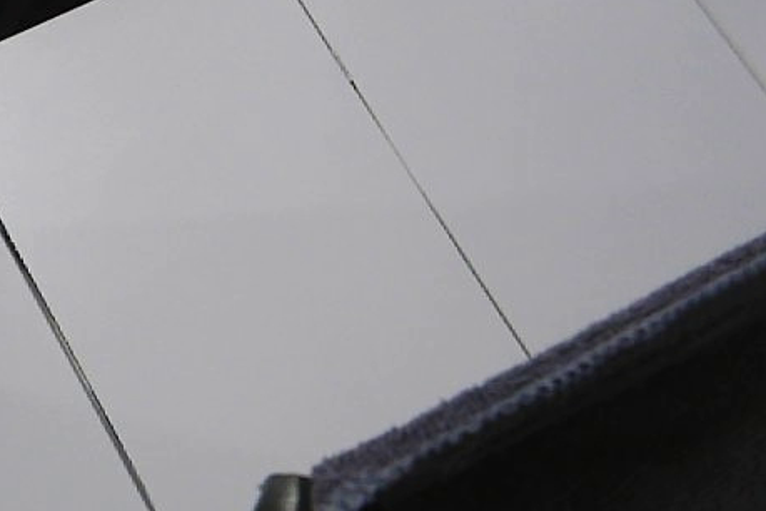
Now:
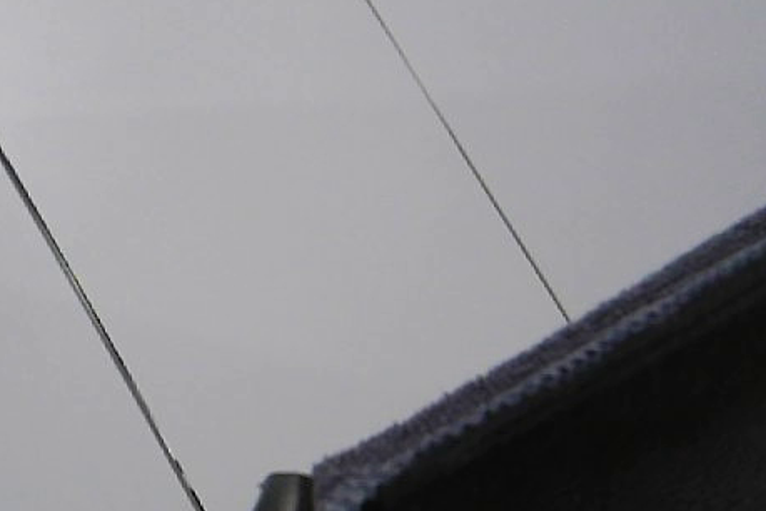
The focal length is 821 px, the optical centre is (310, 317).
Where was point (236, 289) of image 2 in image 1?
[242, 389]
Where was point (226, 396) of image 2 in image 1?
[232, 496]
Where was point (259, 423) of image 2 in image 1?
out of view
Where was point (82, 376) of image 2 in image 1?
[92, 477]
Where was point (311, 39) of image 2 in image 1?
[315, 149]
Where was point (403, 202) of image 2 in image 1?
[404, 304]
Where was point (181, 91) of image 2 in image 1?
[191, 199]
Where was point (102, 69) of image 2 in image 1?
[117, 179]
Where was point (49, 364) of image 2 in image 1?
[59, 465]
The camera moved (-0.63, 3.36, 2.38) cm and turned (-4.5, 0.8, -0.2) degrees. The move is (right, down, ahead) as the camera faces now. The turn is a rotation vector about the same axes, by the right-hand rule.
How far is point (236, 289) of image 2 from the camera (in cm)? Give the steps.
Same point in image 1: (242, 389)
Lens distortion: small
With the camera's turn undone = (242, 389) rotated by (4.5, -0.8, 0.2) degrees = (231, 324)
Disparity in y = 324 - 289 = 35 px
Pixels from centre = 324 - 317 = 7 px
Depth = (focal length * move down - pixels from centre * move ahead) / disparity = (821 * 3.36 - 7 * 2.38) / 35 = (2758.56 - 16.66) / 35 = 2741.9 / 35 = 78.3 cm
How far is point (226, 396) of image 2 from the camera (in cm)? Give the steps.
Same point in image 1: (232, 496)
Lens distortion: small
With the camera's turn undone = (232, 496) rotated by (4.5, -0.8, 0.2) degrees = (221, 429)
Disparity in y = 429 - 396 = 33 px
Pixels from centre = 429 - 317 = 112 px
Depth = (focal length * move down - pixels from centre * move ahead) / disparity = (821 * 3.36 - 112 * 2.38) / 33 = (2758.56 - 266.56) / 33 = 2492 / 33 = 75.5 cm
